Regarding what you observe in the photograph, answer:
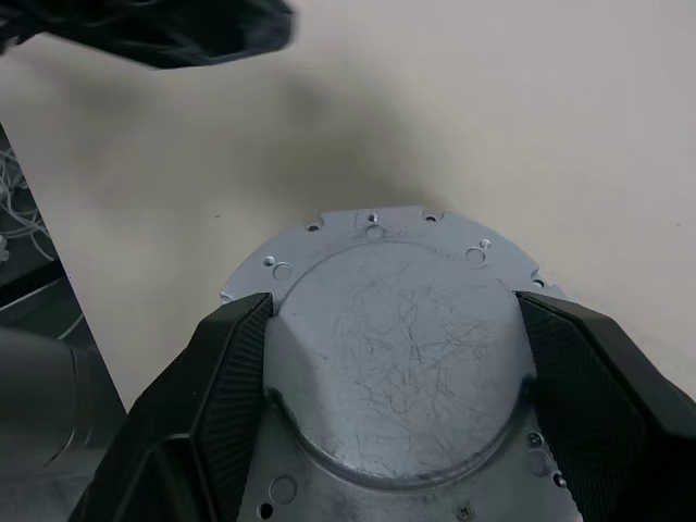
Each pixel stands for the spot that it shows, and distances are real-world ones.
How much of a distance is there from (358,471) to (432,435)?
0.015 m

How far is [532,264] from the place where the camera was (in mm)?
104

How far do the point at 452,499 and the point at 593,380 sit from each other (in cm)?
3.2

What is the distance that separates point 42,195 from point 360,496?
0.170 metres

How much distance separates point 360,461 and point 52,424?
281 mm

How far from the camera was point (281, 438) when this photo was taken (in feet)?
0.269

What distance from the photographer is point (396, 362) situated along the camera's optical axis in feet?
0.287

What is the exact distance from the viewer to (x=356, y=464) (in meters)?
0.077

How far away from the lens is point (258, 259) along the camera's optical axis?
0.352 ft

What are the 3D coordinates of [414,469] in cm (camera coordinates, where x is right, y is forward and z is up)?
(1.3, 7.7, -3.7)

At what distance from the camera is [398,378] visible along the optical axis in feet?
0.281

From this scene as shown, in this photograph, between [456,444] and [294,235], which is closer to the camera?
[456,444]

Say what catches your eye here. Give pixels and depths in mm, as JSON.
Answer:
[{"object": "round grey metal lid", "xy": [397, 358], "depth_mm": 88}]

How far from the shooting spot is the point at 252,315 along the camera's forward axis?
3.33 inches

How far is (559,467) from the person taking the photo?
0.250ft

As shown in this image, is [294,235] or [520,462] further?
[294,235]

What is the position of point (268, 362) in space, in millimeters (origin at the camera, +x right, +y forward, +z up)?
(-16, 89, -21)

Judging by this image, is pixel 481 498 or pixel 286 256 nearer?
pixel 481 498
